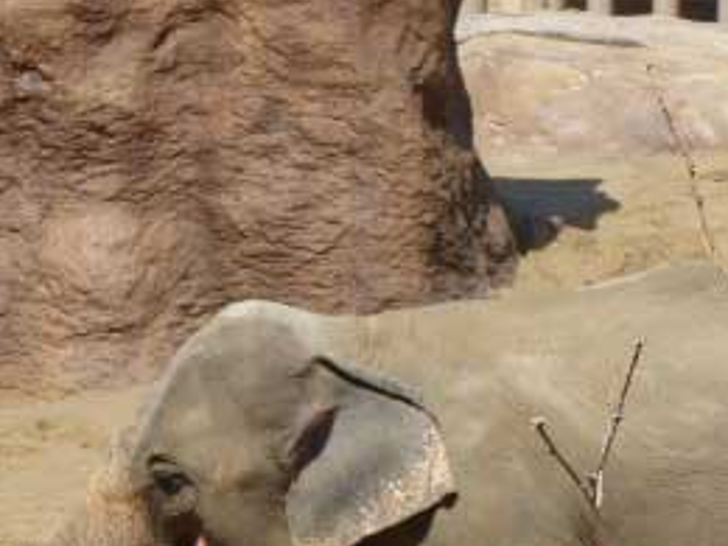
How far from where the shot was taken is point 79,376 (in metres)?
17.1

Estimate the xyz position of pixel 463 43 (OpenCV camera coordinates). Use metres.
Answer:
(0.46, -1.06, 23.53)

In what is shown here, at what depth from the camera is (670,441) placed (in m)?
9.28

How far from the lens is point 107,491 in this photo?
9551 millimetres

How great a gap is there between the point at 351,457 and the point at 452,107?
9080mm

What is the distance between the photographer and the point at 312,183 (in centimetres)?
1743

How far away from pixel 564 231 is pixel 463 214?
1.39 metres

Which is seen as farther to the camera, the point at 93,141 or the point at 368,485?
the point at 93,141

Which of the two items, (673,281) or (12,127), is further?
(12,127)

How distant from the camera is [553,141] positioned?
22.1 m

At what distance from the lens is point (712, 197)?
785 inches

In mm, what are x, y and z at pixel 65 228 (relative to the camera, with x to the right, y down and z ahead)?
(-1005, -151, 17210)

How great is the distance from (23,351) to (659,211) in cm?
349

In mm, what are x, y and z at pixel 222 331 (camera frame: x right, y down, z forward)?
(-265, 110, 9575)

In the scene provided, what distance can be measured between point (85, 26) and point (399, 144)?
1.14 meters

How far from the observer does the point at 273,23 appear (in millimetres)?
17445

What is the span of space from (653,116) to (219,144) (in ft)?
15.6

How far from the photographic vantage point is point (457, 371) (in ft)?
31.3

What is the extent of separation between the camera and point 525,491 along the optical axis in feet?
30.3

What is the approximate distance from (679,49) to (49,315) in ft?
21.7
